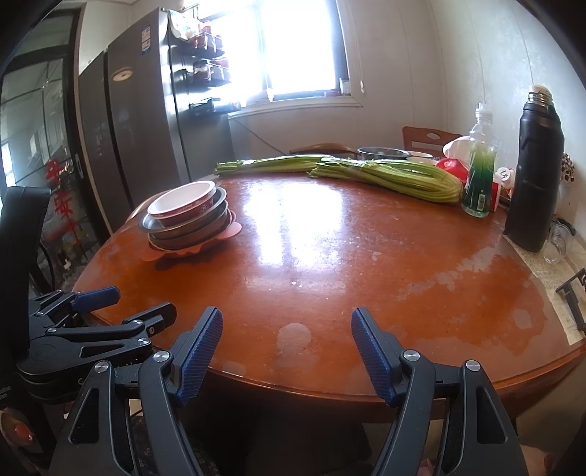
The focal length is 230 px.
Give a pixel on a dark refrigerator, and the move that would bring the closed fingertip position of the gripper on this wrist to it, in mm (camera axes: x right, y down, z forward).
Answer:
(139, 119), offset (-776, -712, 701)

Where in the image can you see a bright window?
(300, 47)

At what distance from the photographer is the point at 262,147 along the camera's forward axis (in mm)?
1463

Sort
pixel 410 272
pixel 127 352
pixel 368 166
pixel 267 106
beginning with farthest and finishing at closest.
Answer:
1. pixel 267 106
2. pixel 368 166
3. pixel 410 272
4. pixel 127 352

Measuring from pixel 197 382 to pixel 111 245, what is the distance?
0.49 meters

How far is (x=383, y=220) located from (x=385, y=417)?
0.990 feet

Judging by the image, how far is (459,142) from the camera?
1.248 feet

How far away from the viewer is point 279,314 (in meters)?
0.21

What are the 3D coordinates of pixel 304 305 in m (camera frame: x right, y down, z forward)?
(0.015, 0.055, 0.221)

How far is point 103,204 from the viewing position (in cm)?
122.8

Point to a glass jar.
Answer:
[557, 242]

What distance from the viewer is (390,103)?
1.12 metres

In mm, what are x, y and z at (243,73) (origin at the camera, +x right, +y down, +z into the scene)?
(-335, -1287, 1250)

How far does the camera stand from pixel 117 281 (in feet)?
0.93

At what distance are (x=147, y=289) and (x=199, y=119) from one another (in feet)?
3.78

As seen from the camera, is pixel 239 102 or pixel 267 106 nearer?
pixel 239 102

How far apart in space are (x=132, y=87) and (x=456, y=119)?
6.148ft

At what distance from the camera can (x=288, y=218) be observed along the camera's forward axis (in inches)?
15.53

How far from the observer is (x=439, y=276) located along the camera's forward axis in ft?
0.75

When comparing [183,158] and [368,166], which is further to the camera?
[183,158]
